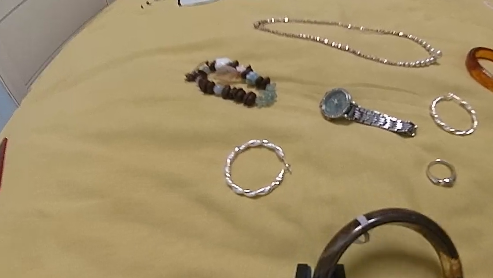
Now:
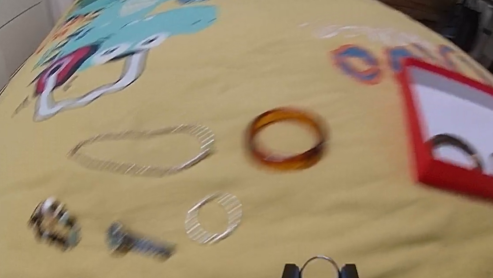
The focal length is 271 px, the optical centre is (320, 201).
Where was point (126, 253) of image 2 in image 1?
[351, 122]
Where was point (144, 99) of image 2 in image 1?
[340, 3]
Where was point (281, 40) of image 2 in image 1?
out of view
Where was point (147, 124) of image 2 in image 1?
[355, 21]
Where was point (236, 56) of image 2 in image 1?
out of view
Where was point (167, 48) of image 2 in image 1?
out of view
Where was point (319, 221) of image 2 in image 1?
out of view
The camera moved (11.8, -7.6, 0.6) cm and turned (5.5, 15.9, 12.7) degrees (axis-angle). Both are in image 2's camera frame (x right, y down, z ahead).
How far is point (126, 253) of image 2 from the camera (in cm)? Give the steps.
Same point in image 1: (351, 122)
Lens distortion: too large to triangulate
Depth: about 17.1 cm
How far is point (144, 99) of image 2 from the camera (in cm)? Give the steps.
Same point in image 1: (340, 3)
Lens distortion: too large to triangulate
Depth: about 26.3 cm
